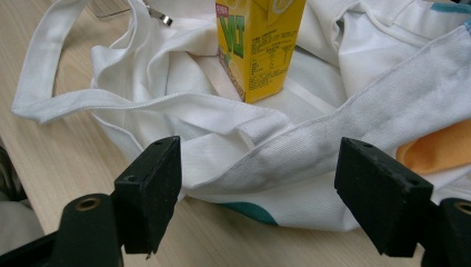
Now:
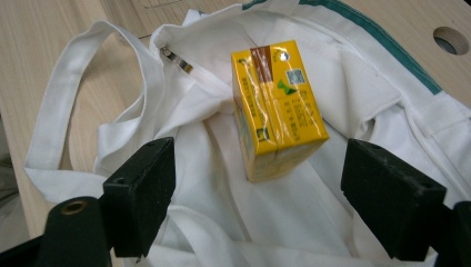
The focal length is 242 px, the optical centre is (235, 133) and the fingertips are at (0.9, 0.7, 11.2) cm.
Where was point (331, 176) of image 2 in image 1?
[319, 89]
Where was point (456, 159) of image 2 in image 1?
[417, 30]
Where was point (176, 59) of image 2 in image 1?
[156, 14]
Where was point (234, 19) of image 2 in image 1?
out of view
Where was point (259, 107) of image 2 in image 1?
out of view
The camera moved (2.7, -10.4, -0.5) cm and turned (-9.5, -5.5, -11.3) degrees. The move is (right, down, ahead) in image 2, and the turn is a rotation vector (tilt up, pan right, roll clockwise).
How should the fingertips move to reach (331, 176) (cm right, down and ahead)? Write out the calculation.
In image 1: (319, 89)
Lens distortion: small
Corrected for the turn = (319, 89) rotated by (9.5, 5.5, 11.3) degrees = (362, 65)
Shift in y = 65 - 176 = -111 px
Pixels from centre = 65 - 133 = -68 px
Depth = (focal length * move down - pixels from centre * move ahead) / shift = (242 * (-10.4) - (-68) * (-0.5)) / (-111) = (-2516.8 - 34) / (-111) = -2550.8 / (-111) = 23.0 cm
Right of the camera = (x - centre x) * depth / focal length = (331 - 235) * 23.0 / 242 = 9.1 cm
Down from the camera = (y - centre y) * depth / focal length = (176 - 133) * 23.0 / 242 = 4.1 cm
Offset = (right, down, depth) - fingertips = (9.1, 4.1, 23.0) - (0.9, 0.7, 11.2) = (8.2, 3.4, 11.8) cm
Between the fingers? no
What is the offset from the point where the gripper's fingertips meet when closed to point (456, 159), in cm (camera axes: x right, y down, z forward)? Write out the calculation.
In image 1: (417, 30)
Lens distortion: small
Corrected for the turn = (417, 30) rotated by (9.5, 5.5, 11.3) degrees = (499, 15)
Shift in y = 15 - 159 = -144 px
Pixels from centre = 15 - 133 = -118 px
Depth = (focal length * move down - pixels from centre * move ahead) / shift = (242 * (-10.4) - (-118) * (-0.5)) / (-144) = (-2516.8 - 59) / (-144) = -2575.8 / (-144) = 17.9 cm
Right of the camera: about 16.5 cm
Down from the camera: about 2.0 cm
Offset = (right, down, depth) - fingertips = (16.5, 2.0, 17.9) - (0.9, 0.7, 11.2) = (15.6, 1.3, 6.7) cm
Between the fingers? no
